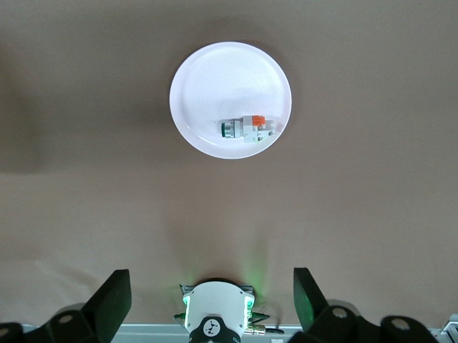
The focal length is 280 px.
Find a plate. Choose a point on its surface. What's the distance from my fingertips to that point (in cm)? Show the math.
Where the fingertips would meet: at (212, 273), depth ≈ 16.4 cm
Plate: at (230, 80), depth ≈ 41.1 cm
Forward = object depth − fingertip depth = 41.1 − 16.4 = 24.7 cm
Right of the fingertips ≈ 1.0 cm
Down from the fingertips ≈ -19.7 cm
Straight-line distance = √(forward² + right² + down²) = √(24.7² + 1.0² + (-19.7)²) = 31.6 cm
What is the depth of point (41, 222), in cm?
60.7
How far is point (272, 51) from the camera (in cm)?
38.9
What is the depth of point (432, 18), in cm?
35.8
